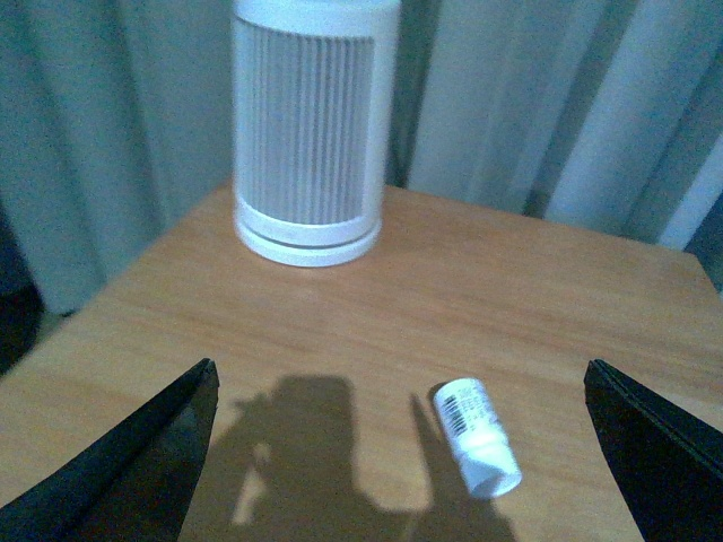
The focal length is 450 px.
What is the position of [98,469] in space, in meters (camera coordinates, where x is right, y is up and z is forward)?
(-0.040, -0.029, 0.068)

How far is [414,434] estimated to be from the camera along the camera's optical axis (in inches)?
9.80

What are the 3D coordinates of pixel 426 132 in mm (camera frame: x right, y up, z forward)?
(67, 149, 466)

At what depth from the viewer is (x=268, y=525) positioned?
209mm

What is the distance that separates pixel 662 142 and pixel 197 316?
47.7 centimetres

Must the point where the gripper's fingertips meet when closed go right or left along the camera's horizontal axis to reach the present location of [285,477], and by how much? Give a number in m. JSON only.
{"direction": "left", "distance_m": 0.047}

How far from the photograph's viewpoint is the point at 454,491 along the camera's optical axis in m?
0.224

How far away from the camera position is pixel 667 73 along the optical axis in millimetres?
409

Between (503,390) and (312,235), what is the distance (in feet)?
0.569

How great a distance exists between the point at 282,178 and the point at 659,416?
0.281 meters

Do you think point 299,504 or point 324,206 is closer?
point 299,504

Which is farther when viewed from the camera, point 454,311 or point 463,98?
point 463,98

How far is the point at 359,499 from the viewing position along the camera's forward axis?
22.0 centimetres

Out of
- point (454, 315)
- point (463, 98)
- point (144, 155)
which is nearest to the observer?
point (454, 315)

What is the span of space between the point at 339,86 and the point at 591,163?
1.041ft

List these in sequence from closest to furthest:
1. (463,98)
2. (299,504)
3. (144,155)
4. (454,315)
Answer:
(299,504) < (454,315) < (463,98) < (144,155)

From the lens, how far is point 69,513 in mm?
60

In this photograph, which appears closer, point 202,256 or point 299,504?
point 299,504

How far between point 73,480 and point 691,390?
0.349 m

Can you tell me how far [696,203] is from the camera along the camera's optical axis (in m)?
0.452

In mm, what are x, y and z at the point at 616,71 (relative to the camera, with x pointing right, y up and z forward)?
(235, 189, 412)

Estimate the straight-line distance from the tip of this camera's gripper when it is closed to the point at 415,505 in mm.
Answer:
149

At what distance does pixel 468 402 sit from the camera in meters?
0.234

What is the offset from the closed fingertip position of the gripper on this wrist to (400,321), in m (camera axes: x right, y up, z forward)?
(0.019, -0.009, 0.219)

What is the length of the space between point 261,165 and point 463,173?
0.254 m

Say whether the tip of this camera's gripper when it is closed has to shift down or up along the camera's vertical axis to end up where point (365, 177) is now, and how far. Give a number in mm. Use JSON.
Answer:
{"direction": "up", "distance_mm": 96}

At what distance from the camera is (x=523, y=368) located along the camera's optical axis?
293 mm
